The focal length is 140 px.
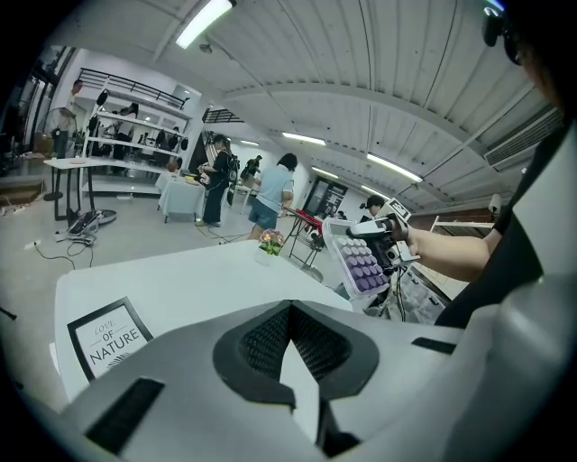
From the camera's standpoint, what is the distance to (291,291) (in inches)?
19.25

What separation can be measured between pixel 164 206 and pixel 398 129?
3.94 metres

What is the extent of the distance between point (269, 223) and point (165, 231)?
1546 millimetres

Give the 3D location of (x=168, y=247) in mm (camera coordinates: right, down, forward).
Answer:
(-1504, 176, 1365)

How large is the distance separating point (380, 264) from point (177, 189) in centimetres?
241.6

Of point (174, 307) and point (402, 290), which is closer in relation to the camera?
point (174, 307)

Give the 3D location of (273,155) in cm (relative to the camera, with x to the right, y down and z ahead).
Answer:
(-57.3, -293.7, 469.2)

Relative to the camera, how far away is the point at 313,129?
3086mm

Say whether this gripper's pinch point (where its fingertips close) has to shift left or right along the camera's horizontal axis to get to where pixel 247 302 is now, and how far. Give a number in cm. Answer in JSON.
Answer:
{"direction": "left", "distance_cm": 12.8}

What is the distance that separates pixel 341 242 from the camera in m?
0.23

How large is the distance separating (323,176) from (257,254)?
487.5 cm

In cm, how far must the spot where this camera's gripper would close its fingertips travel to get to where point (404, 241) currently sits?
30.1

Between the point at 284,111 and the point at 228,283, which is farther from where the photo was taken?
the point at 284,111

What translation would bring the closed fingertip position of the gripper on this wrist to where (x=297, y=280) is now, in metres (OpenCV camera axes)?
(0.027, 0.147, 0.456)

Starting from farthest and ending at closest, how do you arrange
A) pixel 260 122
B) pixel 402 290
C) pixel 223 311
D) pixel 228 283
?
pixel 260 122, pixel 402 290, pixel 228 283, pixel 223 311

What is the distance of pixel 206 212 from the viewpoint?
7.175 feet

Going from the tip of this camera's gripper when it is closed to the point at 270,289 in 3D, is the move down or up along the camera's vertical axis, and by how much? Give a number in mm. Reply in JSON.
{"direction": "down", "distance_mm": 142}

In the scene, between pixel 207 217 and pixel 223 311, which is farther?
pixel 207 217

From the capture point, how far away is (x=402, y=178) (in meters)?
3.00

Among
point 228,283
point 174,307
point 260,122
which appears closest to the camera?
point 174,307

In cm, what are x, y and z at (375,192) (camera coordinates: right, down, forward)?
(311.9, -147.7, 431.2)

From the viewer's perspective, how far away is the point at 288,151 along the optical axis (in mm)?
4535

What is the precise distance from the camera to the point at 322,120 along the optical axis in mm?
2524

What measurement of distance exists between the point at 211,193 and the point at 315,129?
9.941 feet

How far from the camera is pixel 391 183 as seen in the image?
3745mm

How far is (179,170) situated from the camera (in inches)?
93.04

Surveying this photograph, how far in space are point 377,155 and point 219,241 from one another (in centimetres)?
343.5
